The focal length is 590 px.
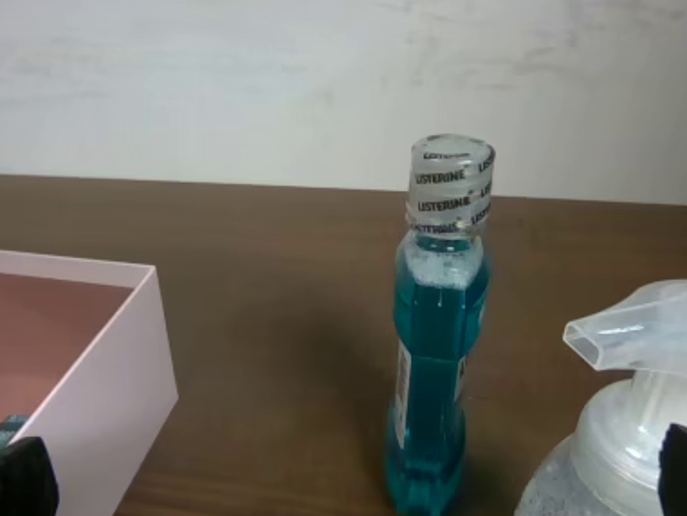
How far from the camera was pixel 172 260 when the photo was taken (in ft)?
1.625

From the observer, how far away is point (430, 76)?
0.558 metres

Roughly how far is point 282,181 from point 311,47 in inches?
5.66

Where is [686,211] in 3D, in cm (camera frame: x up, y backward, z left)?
(4.6, -59.0, -34.4)

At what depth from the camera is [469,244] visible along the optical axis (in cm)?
21.7

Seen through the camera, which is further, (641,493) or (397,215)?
(397,215)

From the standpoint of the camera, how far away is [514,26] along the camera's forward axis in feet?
1.727

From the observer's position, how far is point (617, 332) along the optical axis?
13.9 cm

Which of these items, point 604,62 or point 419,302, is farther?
point 604,62

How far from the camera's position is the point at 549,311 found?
0.436 meters

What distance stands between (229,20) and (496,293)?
351mm

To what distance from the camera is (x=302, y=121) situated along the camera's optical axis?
59.3cm

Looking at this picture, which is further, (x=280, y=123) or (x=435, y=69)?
(x=280, y=123)

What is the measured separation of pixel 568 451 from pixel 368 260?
12.94 inches

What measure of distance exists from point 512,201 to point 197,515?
17.63 inches

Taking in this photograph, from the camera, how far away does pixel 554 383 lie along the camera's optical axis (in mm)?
368

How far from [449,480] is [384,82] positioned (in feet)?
1.316

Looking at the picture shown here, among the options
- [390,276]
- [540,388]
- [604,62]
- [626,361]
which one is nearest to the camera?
[626,361]

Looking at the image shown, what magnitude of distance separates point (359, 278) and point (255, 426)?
0.569 ft

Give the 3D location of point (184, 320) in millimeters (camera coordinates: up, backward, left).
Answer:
(-45, -420, 114)

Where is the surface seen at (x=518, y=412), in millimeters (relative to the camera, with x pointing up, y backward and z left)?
(-91, -346, -103)

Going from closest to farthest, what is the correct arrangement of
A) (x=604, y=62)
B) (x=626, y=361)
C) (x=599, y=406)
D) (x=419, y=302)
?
(x=626, y=361) < (x=599, y=406) < (x=419, y=302) < (x=604, y=62)

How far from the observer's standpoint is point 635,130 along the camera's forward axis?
1.850ft
